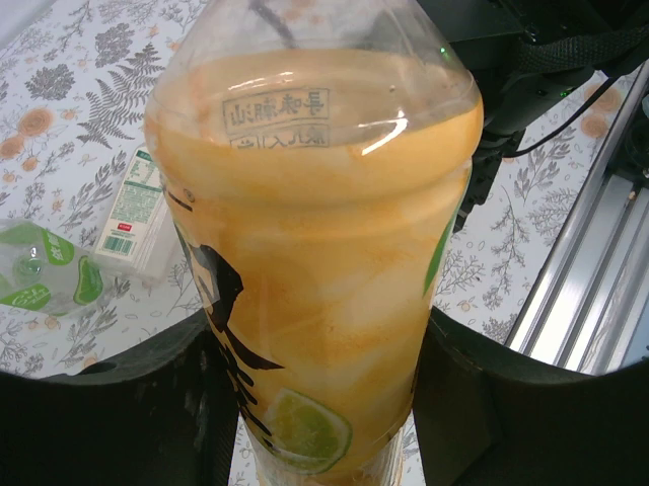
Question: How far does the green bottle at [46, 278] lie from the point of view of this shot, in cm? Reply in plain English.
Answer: I'd estimate 31.2 cm.

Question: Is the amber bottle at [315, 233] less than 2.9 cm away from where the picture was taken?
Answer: no

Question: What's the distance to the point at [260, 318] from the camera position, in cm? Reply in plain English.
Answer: 8.2 cm or so.

